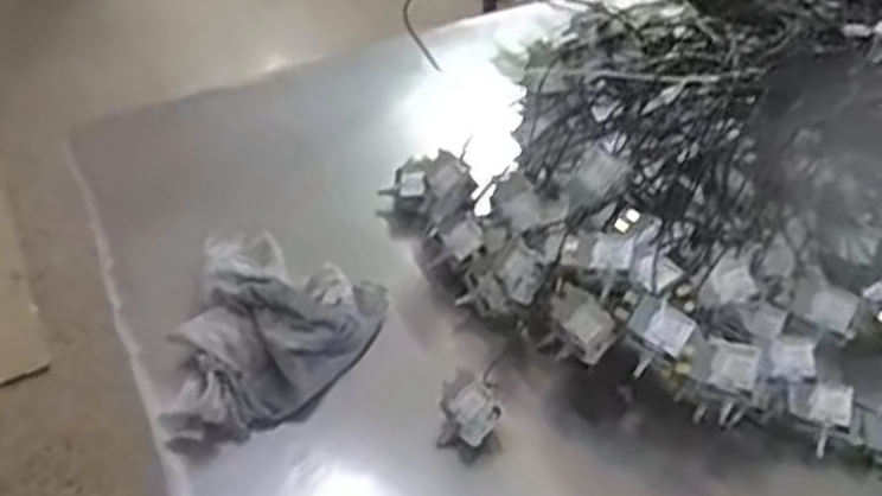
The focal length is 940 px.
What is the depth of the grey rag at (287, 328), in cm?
75.8
